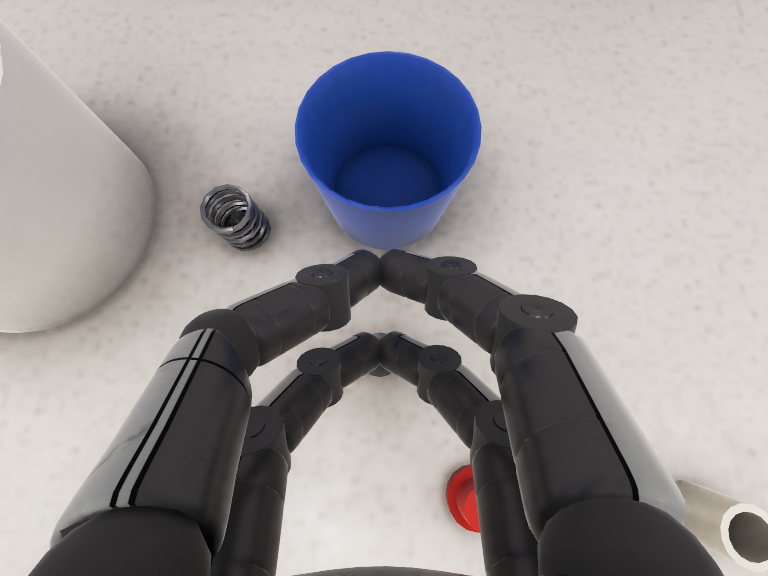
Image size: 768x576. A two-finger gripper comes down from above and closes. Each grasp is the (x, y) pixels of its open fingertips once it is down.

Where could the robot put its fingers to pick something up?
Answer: [[311, 194], [463, 196]]

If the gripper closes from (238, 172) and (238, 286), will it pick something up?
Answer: Yes

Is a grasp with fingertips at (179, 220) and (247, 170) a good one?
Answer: No

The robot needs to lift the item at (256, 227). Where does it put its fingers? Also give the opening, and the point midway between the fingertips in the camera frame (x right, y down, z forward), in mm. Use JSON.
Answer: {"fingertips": [[210, 254], [276, 199]], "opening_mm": 48, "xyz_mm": [-79, -35, 192]}

